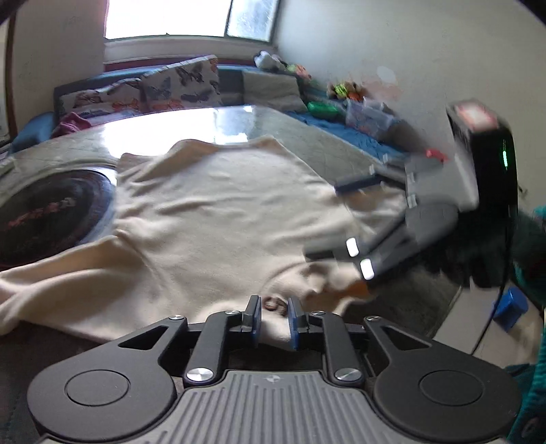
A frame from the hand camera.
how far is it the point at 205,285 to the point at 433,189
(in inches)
Close to 7.7in.
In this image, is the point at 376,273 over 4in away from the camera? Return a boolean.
True
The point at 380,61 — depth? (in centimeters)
Depth: 169.0cm.
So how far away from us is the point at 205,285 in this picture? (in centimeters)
Somewhere near 19.0cm.
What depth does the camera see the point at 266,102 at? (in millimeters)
Maybe 1968mm.
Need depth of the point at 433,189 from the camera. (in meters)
The camera is 0.168m from the point at 433,189.
